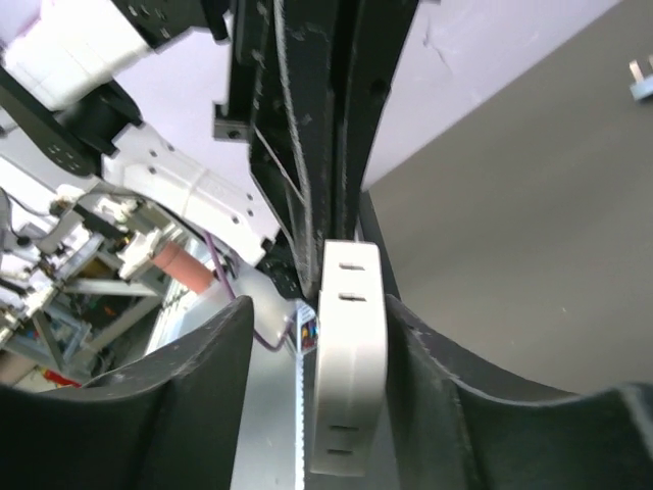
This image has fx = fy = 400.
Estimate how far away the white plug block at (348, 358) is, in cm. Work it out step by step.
Actual span ≈ 1.7 cm
Edge pixels: (317, 357), (386, 360)
Span in pixels = √((386 − 317)² + (360 − 357)²) = 69 px
Distance = focal length × actual span / span in pixels = 400 × 1.7 / 69 = 9.9 cm
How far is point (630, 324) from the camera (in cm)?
30.5
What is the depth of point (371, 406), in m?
0.101
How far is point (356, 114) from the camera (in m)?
0.149
